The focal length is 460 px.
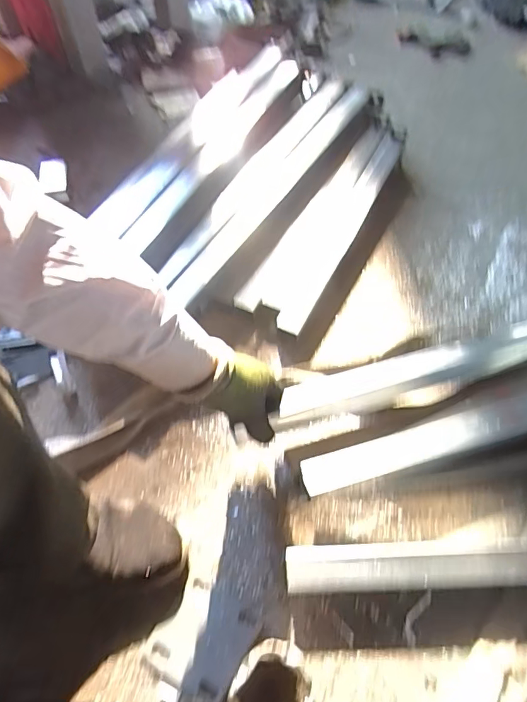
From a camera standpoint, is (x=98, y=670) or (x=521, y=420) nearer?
(x=98, y=670)

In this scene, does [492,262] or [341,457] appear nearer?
[341,457]

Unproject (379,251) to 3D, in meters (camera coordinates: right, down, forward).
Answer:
(0.229, -0.197, 0.903)

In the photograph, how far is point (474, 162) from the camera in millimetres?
1195

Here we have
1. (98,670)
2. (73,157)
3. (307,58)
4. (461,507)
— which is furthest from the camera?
(307,58)

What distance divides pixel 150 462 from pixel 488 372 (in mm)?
527

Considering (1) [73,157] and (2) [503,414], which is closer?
(2) [503,414]

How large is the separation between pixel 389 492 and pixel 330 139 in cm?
79.6

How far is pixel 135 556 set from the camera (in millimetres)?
548

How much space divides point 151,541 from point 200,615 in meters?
0.106

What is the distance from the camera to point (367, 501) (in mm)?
630

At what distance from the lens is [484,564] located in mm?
547

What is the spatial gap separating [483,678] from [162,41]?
1.653 meters

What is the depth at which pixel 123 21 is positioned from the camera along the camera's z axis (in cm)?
148.7

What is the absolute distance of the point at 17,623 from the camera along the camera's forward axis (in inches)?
21.88

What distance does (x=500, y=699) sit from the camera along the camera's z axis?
1.651 ft

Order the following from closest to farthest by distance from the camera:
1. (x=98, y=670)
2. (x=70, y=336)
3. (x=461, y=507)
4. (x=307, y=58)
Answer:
1. (x=70, y=336)
2. (x=98, y=670)
3. (x=461, y=507)
4. (x=307, y=58)

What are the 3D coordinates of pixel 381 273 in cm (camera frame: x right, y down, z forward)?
(22.6, -14.8, 88.1)

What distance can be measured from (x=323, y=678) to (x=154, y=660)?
0.639 feet

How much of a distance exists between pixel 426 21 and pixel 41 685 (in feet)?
6.948

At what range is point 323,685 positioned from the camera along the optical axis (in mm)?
513

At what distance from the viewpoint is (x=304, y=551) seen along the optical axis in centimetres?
55.6

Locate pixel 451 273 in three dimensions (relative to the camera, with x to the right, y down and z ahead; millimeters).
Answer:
(365, -150, 889)
